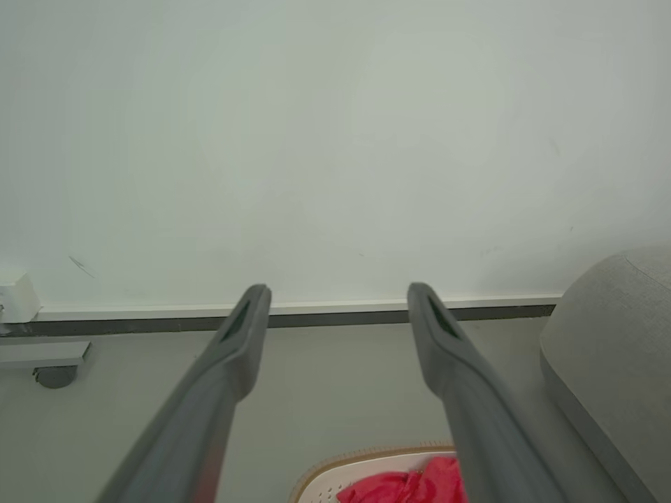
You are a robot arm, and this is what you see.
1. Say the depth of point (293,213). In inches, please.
Approximately 25.3 inches
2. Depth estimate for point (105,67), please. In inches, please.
Approximately 19.2 inches
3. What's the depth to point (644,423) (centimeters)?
Approximately 42.5 centimeters
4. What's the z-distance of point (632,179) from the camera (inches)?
Approximately 28.0 inches
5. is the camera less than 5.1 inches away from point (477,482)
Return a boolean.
True
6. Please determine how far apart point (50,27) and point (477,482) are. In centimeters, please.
Approximately 67.7 centimeters
